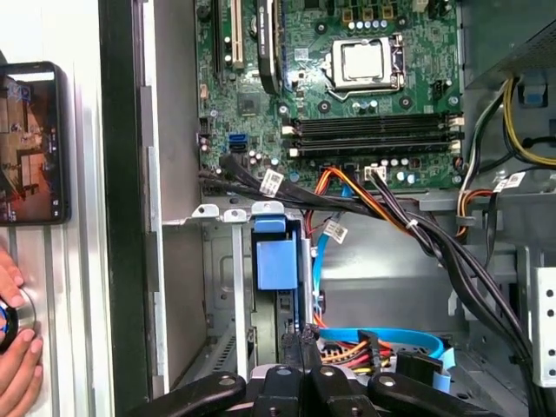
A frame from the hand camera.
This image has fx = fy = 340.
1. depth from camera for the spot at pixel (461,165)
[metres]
0.311 m.
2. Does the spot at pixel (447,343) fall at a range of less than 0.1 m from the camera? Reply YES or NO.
NO.
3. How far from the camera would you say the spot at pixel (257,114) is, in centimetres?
32.6 cm.
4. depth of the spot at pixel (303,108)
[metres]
0.324 m.
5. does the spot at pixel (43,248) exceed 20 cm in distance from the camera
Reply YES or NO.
YES.
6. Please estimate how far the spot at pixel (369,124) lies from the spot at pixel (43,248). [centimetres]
35.9 cm.
